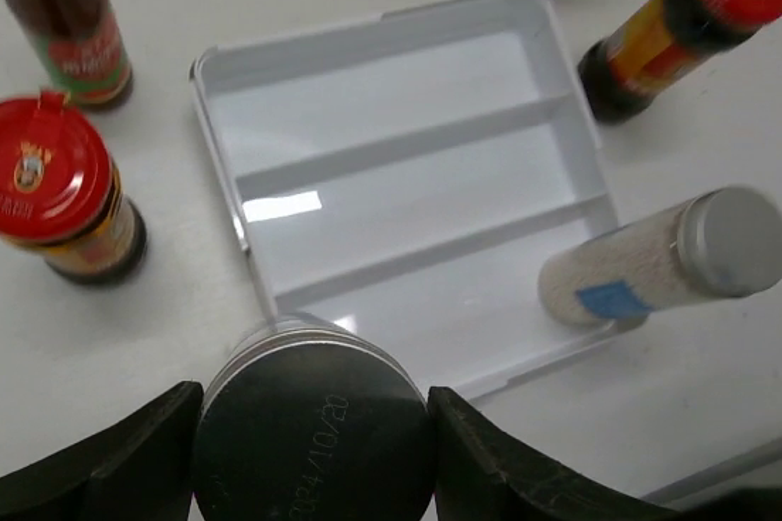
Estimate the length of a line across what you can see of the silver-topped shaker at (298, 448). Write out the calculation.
Actual span ~ 5.5 cm
Edges: (199, 424), (434, 483)
Span in the image = sqrt((434 - 199)**2 + (483 - 424)**2) = 242 px
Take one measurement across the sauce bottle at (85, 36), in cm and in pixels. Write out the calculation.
Actual span ~ 4.8 cm
Edges: (36, 53), (117, 26)
Span in the image = sqrt((117 - 36)**2 + (53 - 26)**2) = 85 px
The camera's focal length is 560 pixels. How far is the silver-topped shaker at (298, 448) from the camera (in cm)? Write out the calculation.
Distance = focal length * actual span / span in the image = 560 * 5.5 / 242 = 12.7 cm
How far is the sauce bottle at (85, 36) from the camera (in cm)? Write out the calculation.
Distance = focal length * actual span / span in the image = 560 * 4.8 / 85 = 31.6 cm
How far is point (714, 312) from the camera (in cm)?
45.6
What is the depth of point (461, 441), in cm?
10.6
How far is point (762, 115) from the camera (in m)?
0.484
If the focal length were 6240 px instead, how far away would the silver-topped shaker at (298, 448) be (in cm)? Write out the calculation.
Distance = focal length * actual span / span in the image = 6240 * 5.5 / 242 = 141.8 cm
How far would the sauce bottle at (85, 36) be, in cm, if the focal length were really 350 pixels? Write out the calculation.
Distance = focal length * actual span / span in the image = 350 * 4.8 / 85 = 19.8 cm
